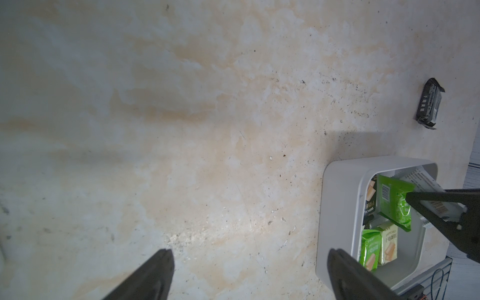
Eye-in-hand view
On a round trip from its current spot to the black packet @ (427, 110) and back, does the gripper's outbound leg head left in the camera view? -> no
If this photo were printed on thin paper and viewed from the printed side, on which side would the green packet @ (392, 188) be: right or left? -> right
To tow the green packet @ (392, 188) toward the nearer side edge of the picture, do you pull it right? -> yes
